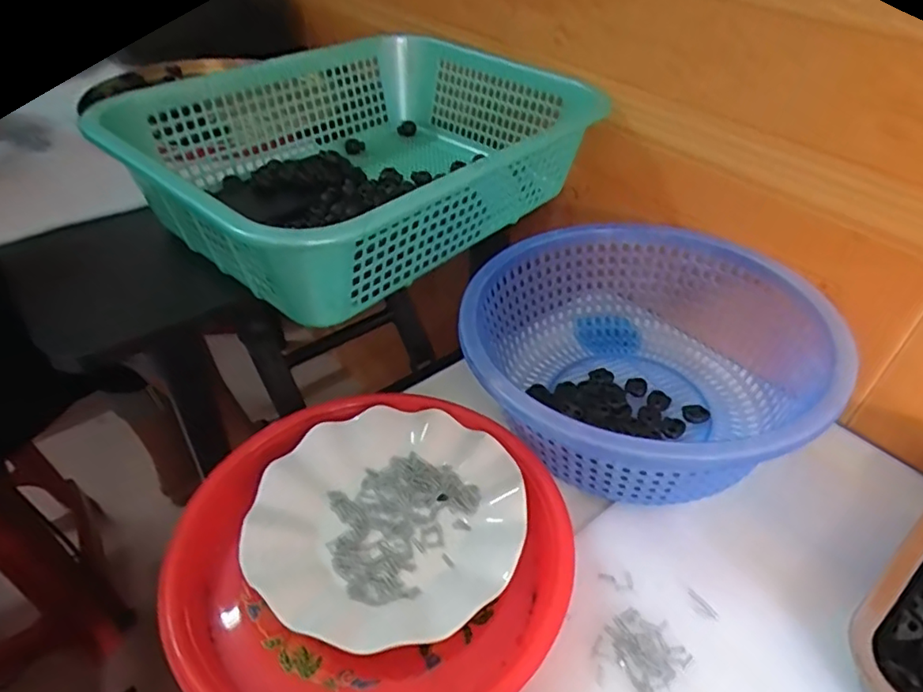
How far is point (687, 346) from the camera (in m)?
0.431
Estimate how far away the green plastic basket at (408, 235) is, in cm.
54.0
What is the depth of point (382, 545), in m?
0.403
